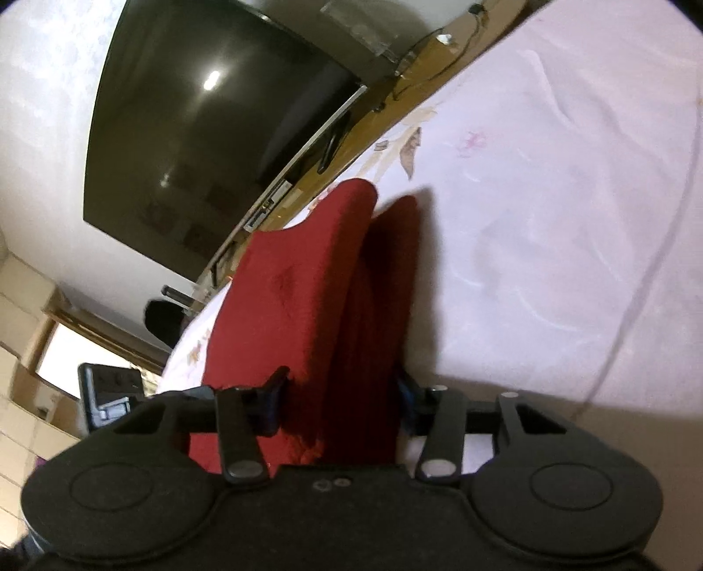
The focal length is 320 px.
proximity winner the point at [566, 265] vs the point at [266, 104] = point at [566, 265]
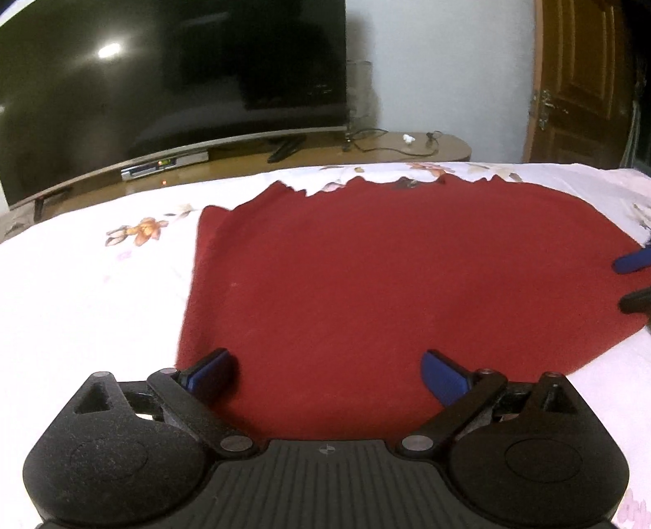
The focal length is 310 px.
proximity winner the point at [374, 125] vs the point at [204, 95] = point at [204, 95]
